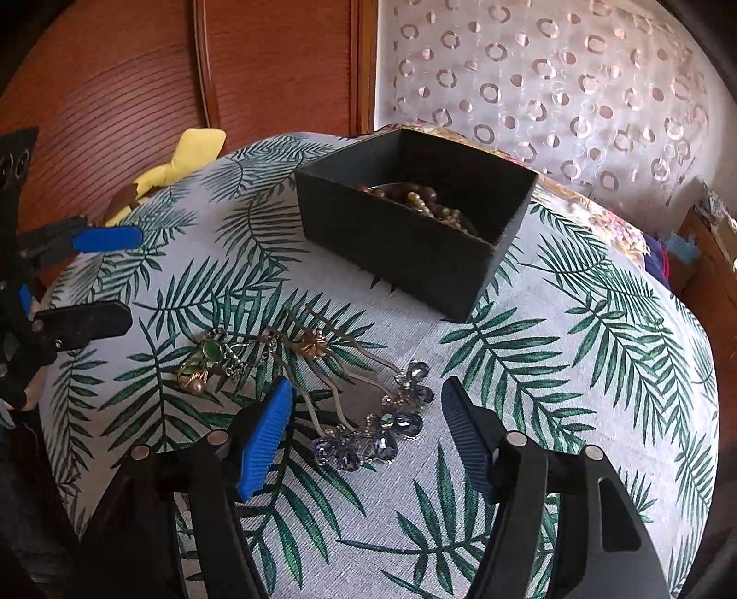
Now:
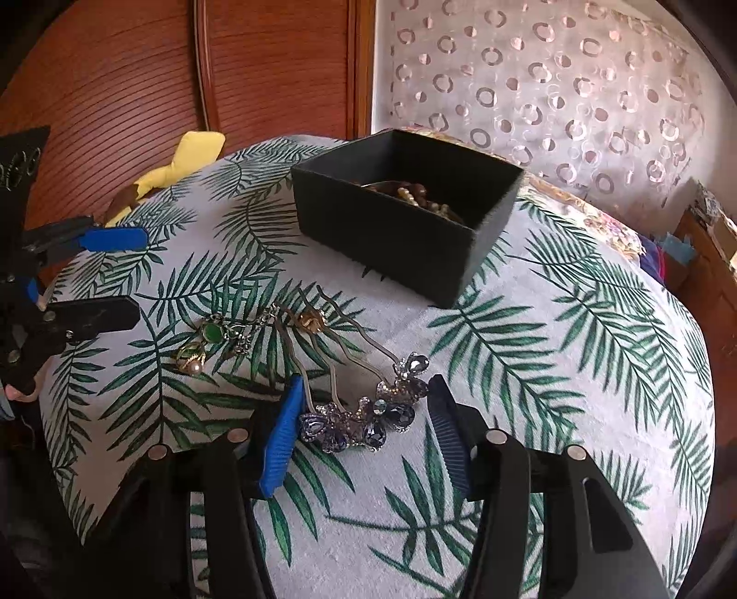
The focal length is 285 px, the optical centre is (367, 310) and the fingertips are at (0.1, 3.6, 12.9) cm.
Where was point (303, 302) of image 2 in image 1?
[310, 314]
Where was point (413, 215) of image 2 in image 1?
[424, 223]
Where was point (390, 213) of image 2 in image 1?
[399, 220]
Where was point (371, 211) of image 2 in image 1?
[379, 218]
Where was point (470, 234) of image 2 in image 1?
[487, 247]
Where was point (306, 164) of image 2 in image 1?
[310, 167]
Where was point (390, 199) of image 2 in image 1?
[399, 206]
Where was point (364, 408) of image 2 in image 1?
[372, 425]
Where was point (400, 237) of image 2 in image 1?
[411, 248]
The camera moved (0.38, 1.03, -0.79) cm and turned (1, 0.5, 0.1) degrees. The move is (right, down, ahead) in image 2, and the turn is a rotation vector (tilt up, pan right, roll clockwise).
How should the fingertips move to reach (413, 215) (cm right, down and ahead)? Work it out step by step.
In image 1: (424, 223)
Lens distortion: too large to triangulate
Depth by eye: about 13.2 cm
Right of the camera: about 2.2 cm
Down from the camera: about -4.7 cm
From the fingertips = (right, down, depth) - fingertips = (2.2, -4.7, 13.2) - (0.1, 3.6, 12.9) = (2.1, -8.3, 0.3) cm
Would closing now pinch that exact spot? no
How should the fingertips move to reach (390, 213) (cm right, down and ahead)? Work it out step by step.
In image 1: (399, 220)
Lens distortion: too large to triangulate
Depth by eye: about 14.0 cm
Right of the camera: about 1.2 cm
Down from the camera: about -5.0 cm
From the fingertips = (right, down, depth) - fingertips = (1.2, -5.0, 14.0) - (0.1, 3.6, 12.9) = (1.1, -8.6, 1.1) cm
Would closing now pinch that exact spot? no
